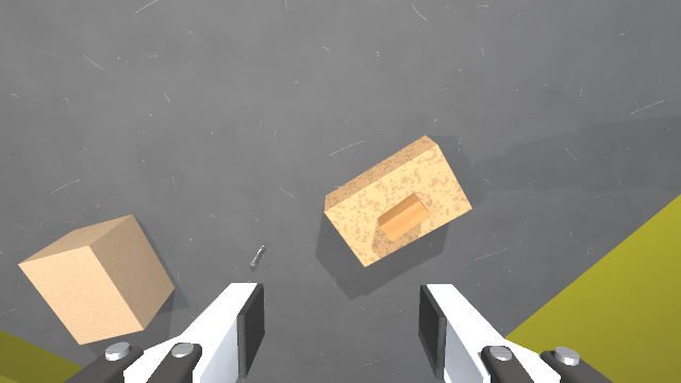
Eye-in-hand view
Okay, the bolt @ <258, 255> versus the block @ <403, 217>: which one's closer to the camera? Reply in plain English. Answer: the block
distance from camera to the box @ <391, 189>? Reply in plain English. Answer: It's about 0.310 metres away.
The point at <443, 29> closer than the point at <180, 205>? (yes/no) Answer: Yes.
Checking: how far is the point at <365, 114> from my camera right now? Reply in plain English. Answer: The camera is 0.329 metres from the point at <365, 114>.
